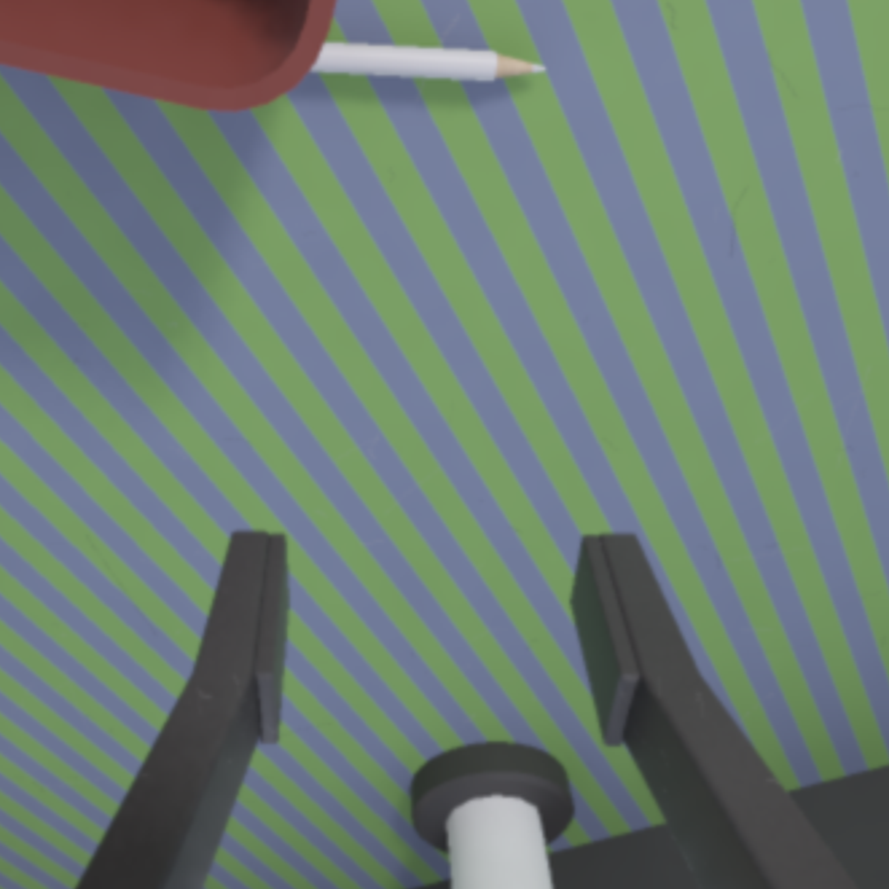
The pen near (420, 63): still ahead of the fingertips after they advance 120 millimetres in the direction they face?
yes

